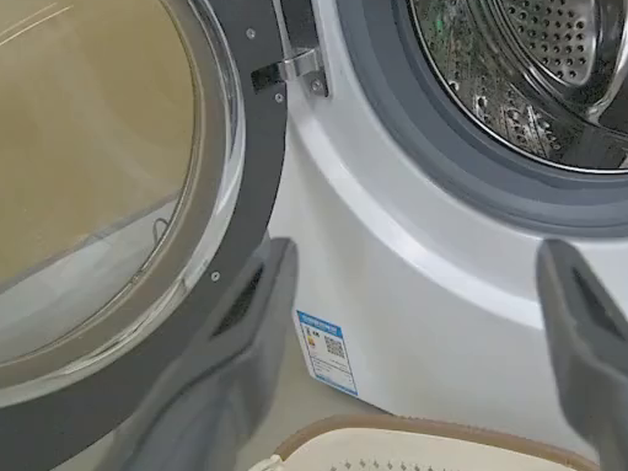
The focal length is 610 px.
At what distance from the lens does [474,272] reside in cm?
50.8

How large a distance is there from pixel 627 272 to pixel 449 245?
0.497 feet

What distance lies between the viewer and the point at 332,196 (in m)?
0.561

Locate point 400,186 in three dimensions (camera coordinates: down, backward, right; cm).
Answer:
(-4.3, -52.1, 7.5)

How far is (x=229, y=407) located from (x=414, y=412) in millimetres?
605

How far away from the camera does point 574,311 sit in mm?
87

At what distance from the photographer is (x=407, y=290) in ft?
1.825

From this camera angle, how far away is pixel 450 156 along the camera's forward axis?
1.573 feet

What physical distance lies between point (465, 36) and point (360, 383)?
433mm

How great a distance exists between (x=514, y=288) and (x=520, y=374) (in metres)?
0.081

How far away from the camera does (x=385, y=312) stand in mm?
597

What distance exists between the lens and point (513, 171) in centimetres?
47.2

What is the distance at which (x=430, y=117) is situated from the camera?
0.496 m

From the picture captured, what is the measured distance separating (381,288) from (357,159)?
0.420ft

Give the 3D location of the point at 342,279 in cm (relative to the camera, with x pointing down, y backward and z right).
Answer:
(4.5, -61.8, 3.0)

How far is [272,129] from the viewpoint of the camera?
49.6 cm

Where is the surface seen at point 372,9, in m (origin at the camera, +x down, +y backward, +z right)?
(-0.176, -0.465, 0.046)
